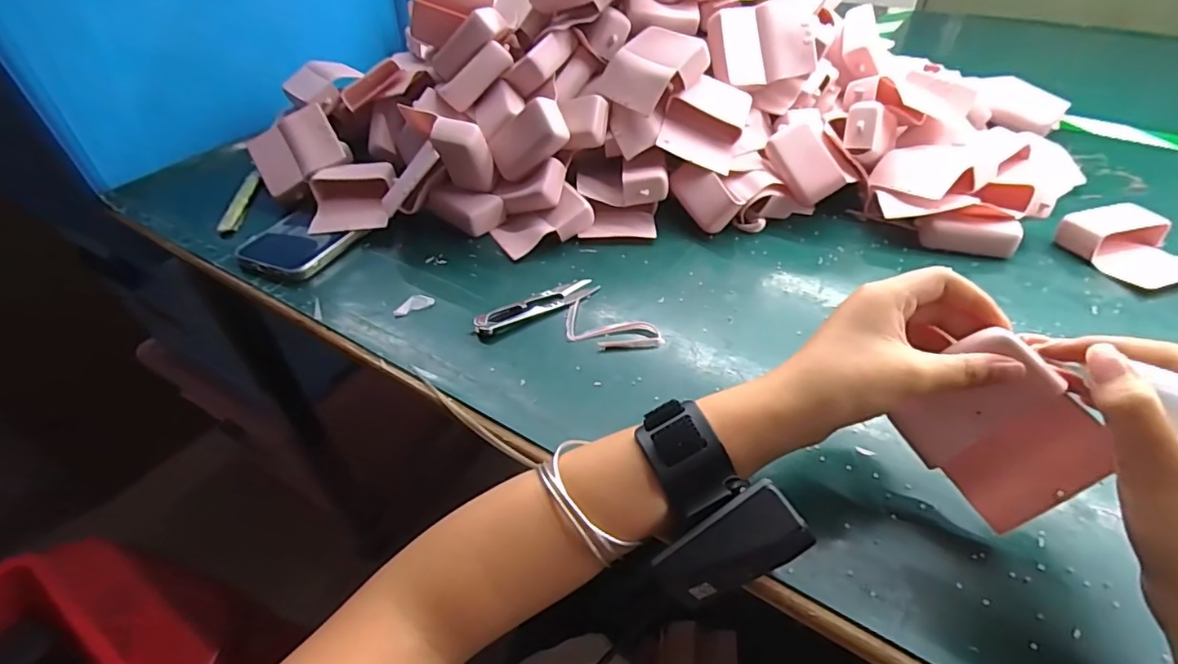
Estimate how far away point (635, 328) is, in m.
0.419
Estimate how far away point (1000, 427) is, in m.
0.278
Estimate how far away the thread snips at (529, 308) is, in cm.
44.4
